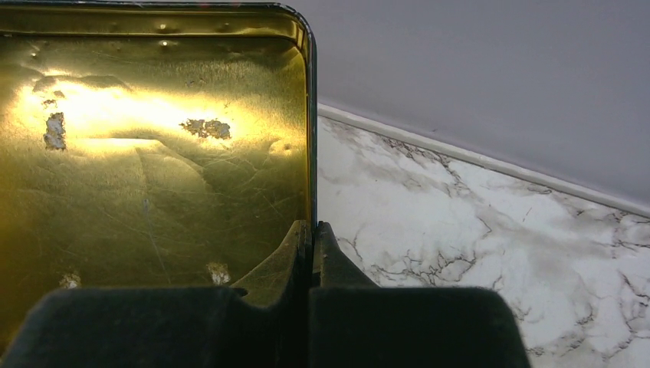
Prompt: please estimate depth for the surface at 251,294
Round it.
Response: 7 cm.

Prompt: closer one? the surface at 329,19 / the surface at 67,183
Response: The surface at 67,183.

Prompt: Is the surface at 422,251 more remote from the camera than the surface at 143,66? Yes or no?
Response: Yes.

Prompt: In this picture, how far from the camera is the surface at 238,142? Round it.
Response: 17 cm.

